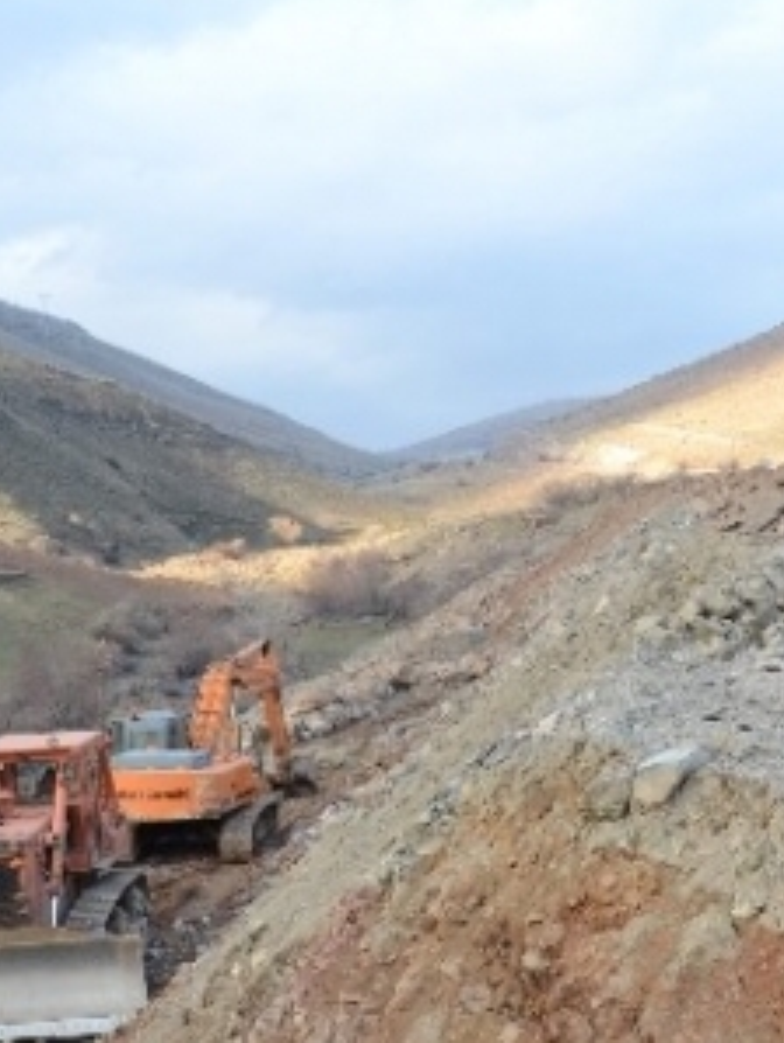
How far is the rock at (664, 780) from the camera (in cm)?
886.7
